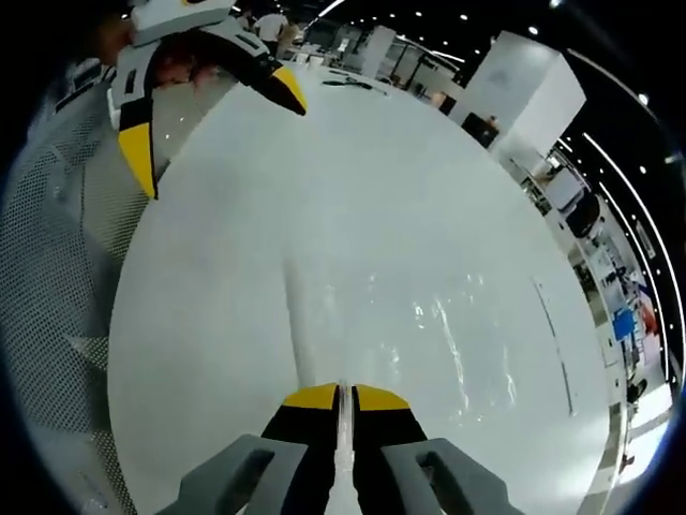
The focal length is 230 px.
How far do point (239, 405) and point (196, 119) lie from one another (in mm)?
419

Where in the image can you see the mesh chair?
[53, 279]

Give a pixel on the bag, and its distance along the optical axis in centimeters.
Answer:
[429, 322], 19.1 centimeters

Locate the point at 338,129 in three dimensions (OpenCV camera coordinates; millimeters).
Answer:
(-11, -265, 349)

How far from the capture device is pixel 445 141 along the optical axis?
0.585 m

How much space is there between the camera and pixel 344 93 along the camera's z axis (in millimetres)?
546

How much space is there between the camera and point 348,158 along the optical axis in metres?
0.296

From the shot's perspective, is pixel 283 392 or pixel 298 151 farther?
pixel 298 151

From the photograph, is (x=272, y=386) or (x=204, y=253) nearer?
(x=272, y=386)

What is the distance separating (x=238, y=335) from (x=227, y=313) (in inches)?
0.68

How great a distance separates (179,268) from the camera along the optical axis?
0.463 ft

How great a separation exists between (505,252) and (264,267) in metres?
0.379

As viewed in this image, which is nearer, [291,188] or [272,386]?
[272,386]

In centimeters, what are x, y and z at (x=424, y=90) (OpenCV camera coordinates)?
(215.4, -491.1, 422.2)

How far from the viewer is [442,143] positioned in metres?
0.549

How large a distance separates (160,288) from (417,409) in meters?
0.216

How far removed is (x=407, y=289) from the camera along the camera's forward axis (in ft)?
0.663

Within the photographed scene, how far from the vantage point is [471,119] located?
5.634 ft

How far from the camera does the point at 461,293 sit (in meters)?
0.225
